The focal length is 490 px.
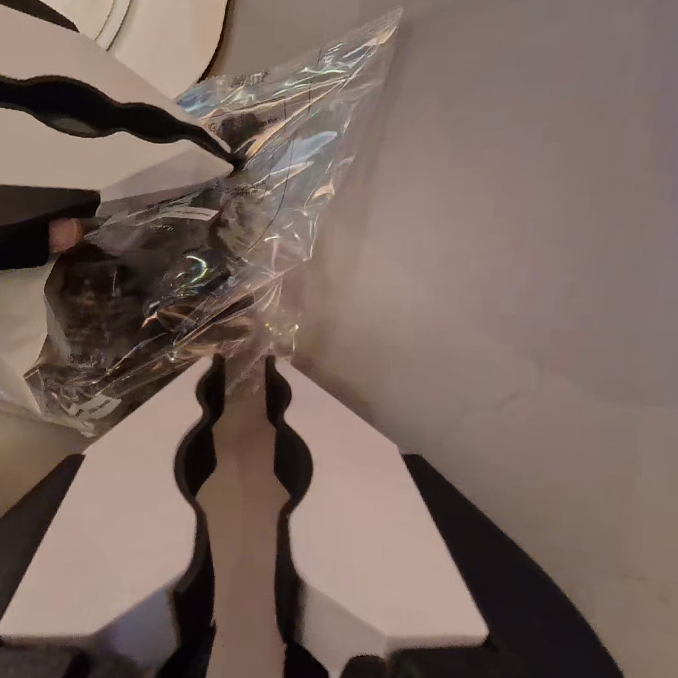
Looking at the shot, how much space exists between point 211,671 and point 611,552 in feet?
0.404

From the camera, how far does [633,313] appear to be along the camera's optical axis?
134 millimetres

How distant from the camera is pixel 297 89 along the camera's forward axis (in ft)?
0.678

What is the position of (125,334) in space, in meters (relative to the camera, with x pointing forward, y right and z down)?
(0.178, -0.084, -0.002)

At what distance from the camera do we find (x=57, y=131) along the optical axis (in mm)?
152

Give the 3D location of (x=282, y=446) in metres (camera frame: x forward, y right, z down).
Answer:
(0.104, -0.013, 0.024)

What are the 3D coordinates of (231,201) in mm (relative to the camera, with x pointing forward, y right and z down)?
(196, -45, -53)

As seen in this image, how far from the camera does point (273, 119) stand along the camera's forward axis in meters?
0.206

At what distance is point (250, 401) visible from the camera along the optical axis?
17.3 centimetres

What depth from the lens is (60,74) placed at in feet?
0.517

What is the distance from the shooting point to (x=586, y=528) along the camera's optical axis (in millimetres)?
122

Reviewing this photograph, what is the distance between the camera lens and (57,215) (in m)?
0.148

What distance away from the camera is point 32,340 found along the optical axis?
17.0 cm

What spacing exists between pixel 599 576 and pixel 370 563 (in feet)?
0.241
